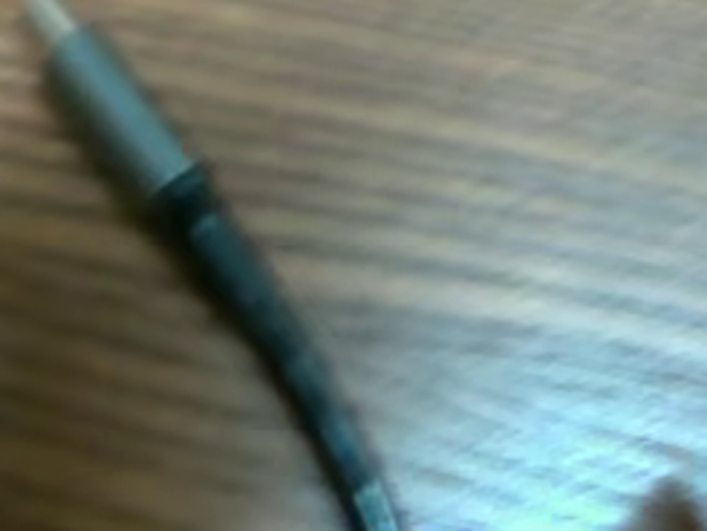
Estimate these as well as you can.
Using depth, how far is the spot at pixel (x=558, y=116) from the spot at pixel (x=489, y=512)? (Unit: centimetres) It's about 4.9 centimetres.
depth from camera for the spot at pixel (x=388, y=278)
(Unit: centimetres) I'd say 11.4 centimetres.
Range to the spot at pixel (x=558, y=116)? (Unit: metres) About 0.120 metres.
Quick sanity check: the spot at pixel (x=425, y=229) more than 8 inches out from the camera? nope
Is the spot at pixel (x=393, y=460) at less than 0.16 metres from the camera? yep
